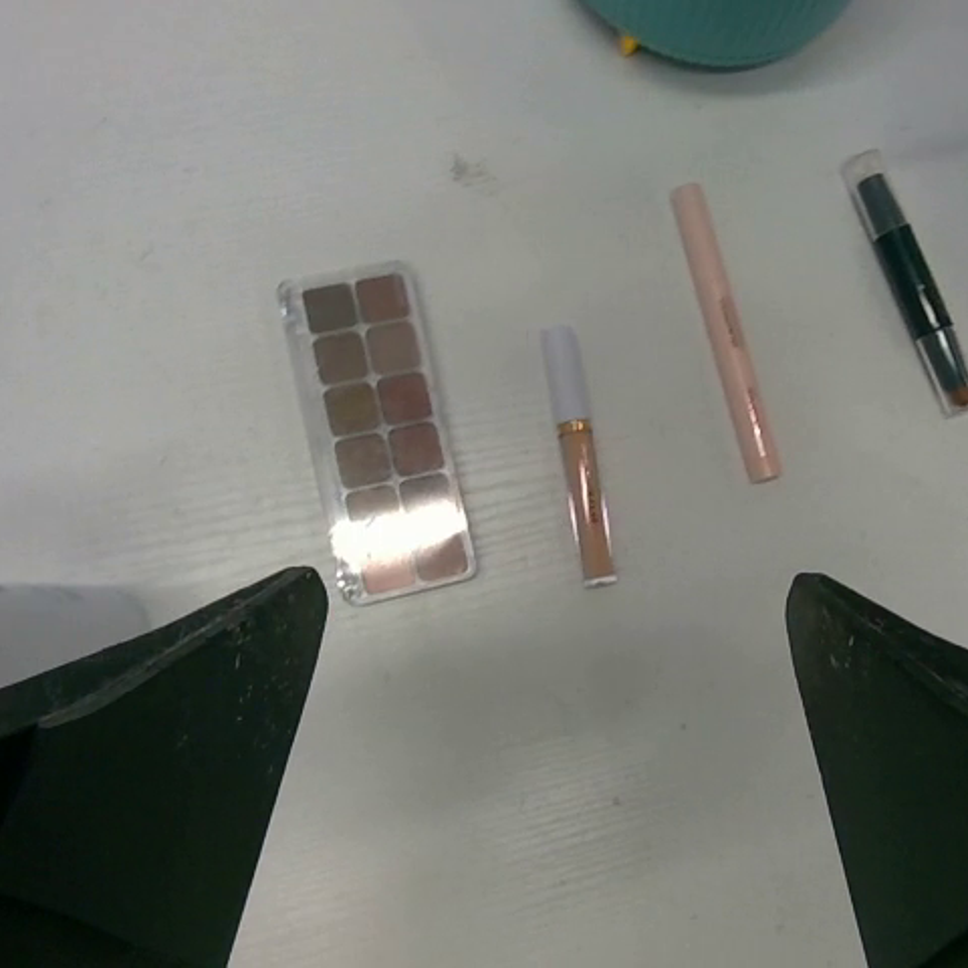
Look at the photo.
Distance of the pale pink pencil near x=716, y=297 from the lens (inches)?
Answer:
13.2
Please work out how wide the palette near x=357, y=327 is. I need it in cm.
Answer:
5.2
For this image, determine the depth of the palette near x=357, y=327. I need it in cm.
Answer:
31.4
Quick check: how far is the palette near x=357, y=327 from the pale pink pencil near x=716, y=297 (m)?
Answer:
0.149
